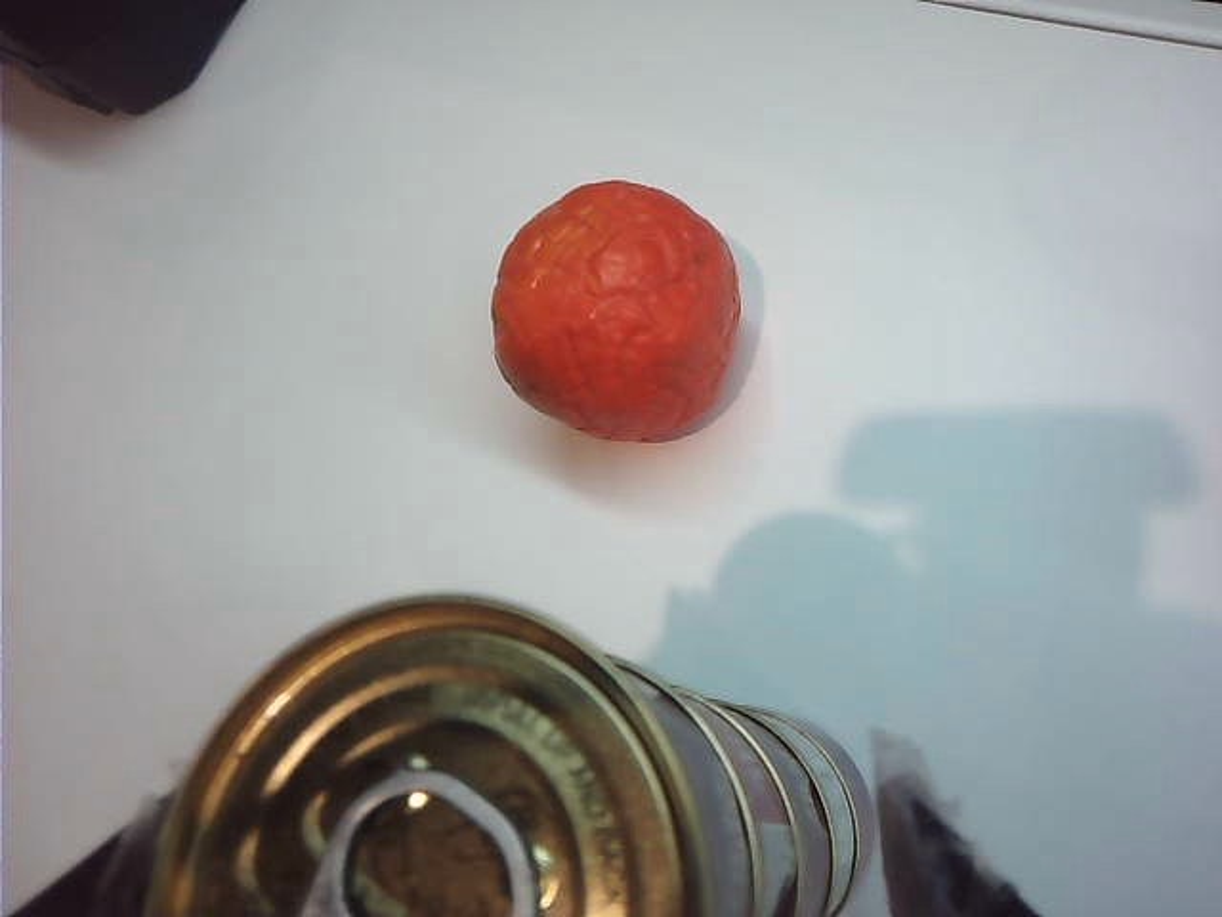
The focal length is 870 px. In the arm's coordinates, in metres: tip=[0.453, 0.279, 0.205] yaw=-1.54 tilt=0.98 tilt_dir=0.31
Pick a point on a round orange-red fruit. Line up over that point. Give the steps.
Round orange-red fruit: at (615, 310)
Spot straight below the gripper: (540, 793)
Error right in the image ≈ -0.031 m, ignoring height (the point only appears right of the landing spot because of the viewpoint)
Error up in the image ≈ 0.116 m
Image right, in the arm's axes = (cos(yaw), sin(yaw)) = (cos(-1.54), sin(-1.54)) = (0.031, -1.000)
Image up, in the arm's axes = (-sin(yaw), cos(yaw)) = (1.000, 0.031)
Move = error right × image right + error up × image up = -0.031 × (0.031, -1.000) + 0.116 × (1.000, 0.031) = (0.115, 0.035) m
Goal = tip + move = (0.453, 0.279) + (0.115, 0.035) = (0.568, 0.314) m
Length of the move = √(0.115² + 0.035²) = 0.120 m
Lined up already (within 0.02 m)? 0.120 ≥ 0.02, so no
